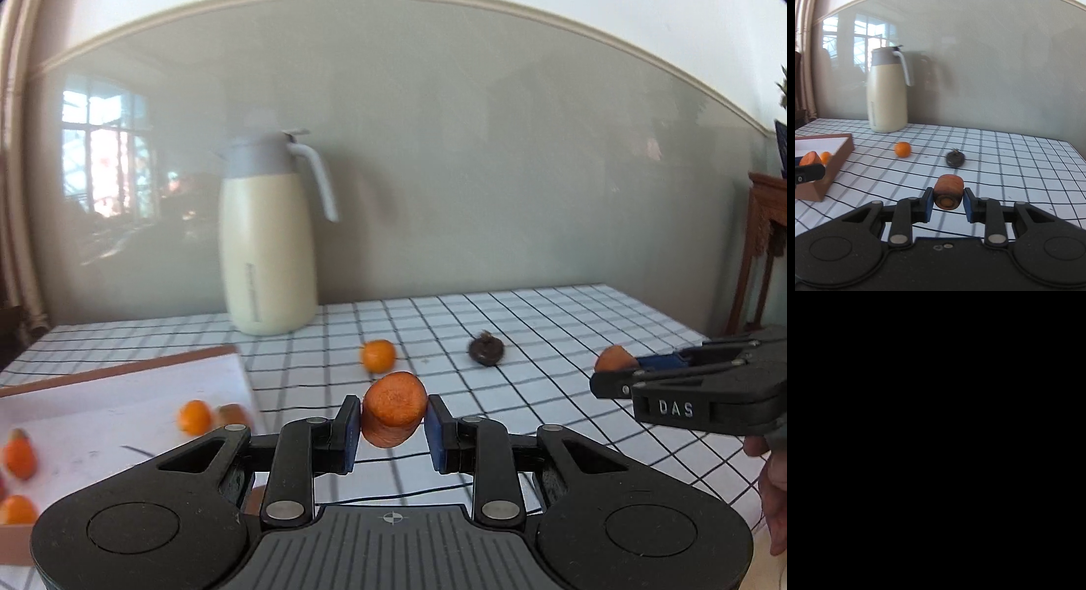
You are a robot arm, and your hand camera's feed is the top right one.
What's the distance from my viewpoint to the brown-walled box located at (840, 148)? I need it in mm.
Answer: I'd estimate 340 mm.
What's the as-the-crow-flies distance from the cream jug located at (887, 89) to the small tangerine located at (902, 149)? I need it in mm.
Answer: Around 211 mm.
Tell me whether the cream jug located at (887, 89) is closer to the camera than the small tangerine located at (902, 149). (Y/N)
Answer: N
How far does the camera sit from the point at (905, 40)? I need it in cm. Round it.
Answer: About 51 cm from the camera.
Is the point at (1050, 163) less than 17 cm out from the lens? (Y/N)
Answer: N
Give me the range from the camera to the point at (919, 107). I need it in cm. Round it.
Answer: Roughly 60 cm from the viewpoint.
